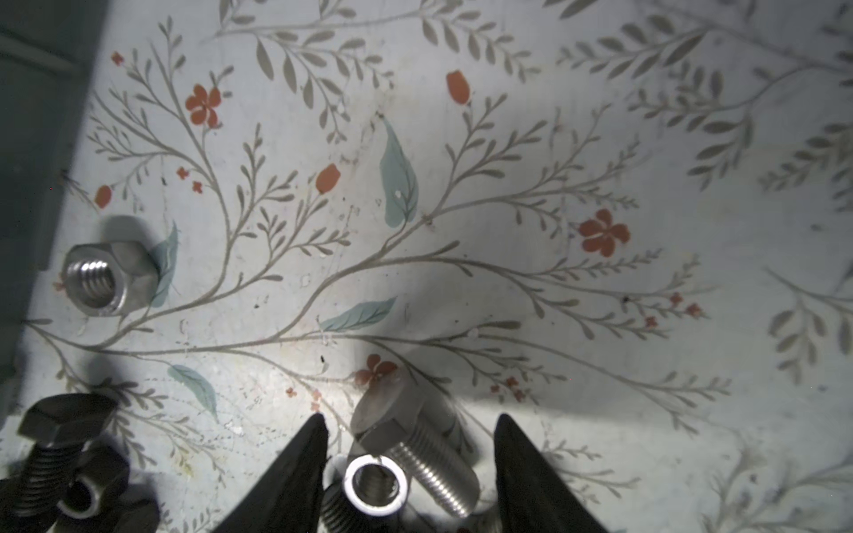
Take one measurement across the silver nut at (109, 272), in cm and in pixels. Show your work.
Actual size ~ 2.4 cm
Opposite edges: (107, 242), (113, 315)
Size in pixels = sqrt((113 - 107)**2 + (315 - 242)**2) = 73 px
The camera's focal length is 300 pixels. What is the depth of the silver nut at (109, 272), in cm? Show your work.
Depth = focal length * actual size / size in pixels = 300 * 2.4 / 73 = 9.9 cm
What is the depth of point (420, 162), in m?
0.098
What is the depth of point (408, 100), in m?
0.096
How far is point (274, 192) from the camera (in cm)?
10.4
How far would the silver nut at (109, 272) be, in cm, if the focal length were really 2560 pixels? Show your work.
Depth = focal length * actual size / size in pixels = 2560 * 2.4 / 73 = 84.2 cm
